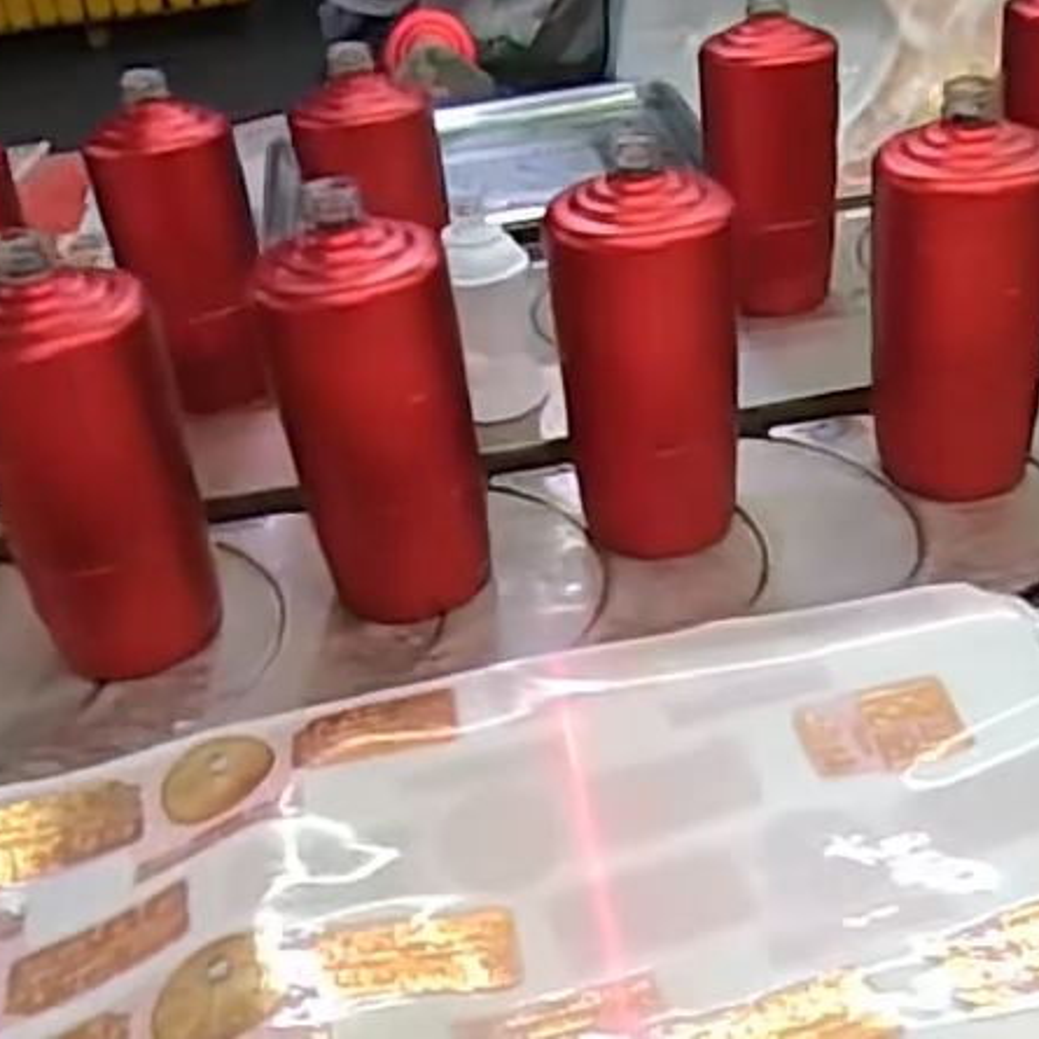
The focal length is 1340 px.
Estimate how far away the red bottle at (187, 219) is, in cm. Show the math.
Endpoints: (137, 68), (230, 411)
Actual size ≈ 21.1 cm
Size in the image = √((230 - 137)² + (411 - 68)²) = 355 px
Distance = focal length × actual size / size in the image = 1340 × 21.1 / 355 = 79.6 cm
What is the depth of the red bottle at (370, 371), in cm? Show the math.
Endpoints: (331, 176), (416, 622)
Actual size ≈ 20.1 cm
Size in the image = √((416 - 331)² + (622 - 176)²) = 454 px
Distance = focal length × actual size / size in the image = 1340 × 20.1 / 454 = 59.3 cm
